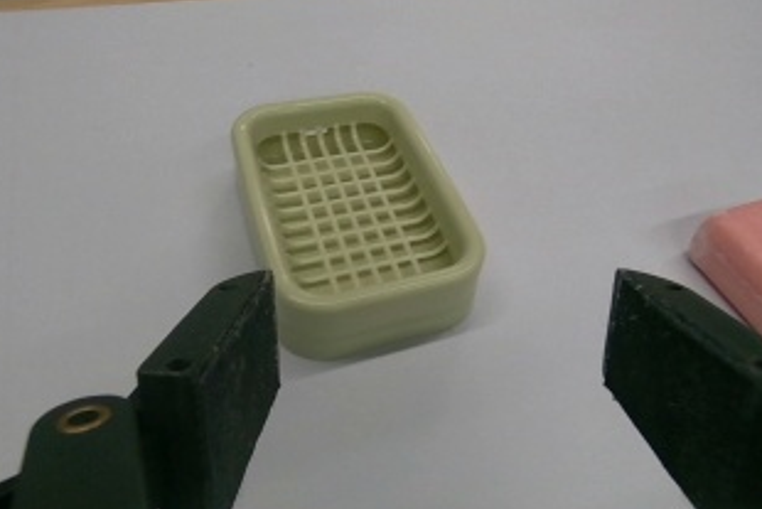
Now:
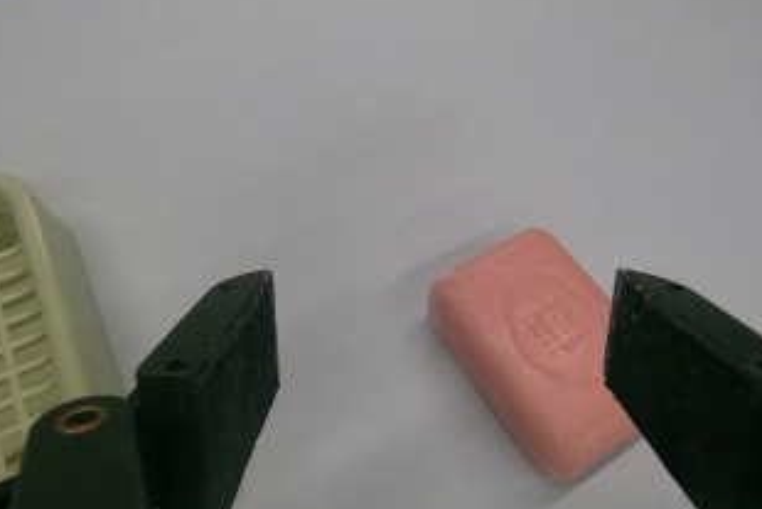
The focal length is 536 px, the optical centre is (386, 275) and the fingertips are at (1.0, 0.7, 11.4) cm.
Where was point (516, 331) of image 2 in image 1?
out of view
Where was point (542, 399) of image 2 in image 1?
out of view
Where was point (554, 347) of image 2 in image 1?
out of view
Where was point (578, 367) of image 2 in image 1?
out of view
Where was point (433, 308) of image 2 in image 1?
[703, 238]
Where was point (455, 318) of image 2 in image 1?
[729, 243]
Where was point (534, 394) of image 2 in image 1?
out of view
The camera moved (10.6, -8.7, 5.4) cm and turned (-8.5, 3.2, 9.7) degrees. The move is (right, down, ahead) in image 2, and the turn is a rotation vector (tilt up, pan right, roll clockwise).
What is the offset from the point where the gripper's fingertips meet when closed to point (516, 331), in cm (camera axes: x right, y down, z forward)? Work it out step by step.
Match in image 1: out of view, so can't triangulate
Depth ~ 17.4 cm
Right of the camera = (x - centre x) * depth / focal length = (516 - 386) * 17.4 / 536 = 4.2 cm
Down from the camera = (y - centre y) * depth / focal length = (331 - 275) * 17.4 / 536 = 1.8 cm
From the fingertips = (right, down, depth) - fingertips = (4.2, 1.8, 17.4) - (1.0, 0.7, 11.4) = (3.2, 1.1, 6.0) cm
Would the fingertips close on that exact spot? no
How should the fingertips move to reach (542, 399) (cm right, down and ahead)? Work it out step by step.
Match in image 1: out of view, so can't triangulate
Depth ~ 16.4 cm
Right of the camera = (x - centre x) * depth / focal length = (542 - 386) * 16.4 / 536 = 4.8 cm
Down from the camera = (y - centre y) * depth / focal length = (399 - 275) * 16.4 / 536 = 3.8 cm
From the fingertips = (right, down, depth) - fingertips = (4.8, 3.8, 16.4) - (1.0, 0.7, 11.4) = (3.8, 3.1, 5.0) cm
Would the fingertips close on that exact spot? no
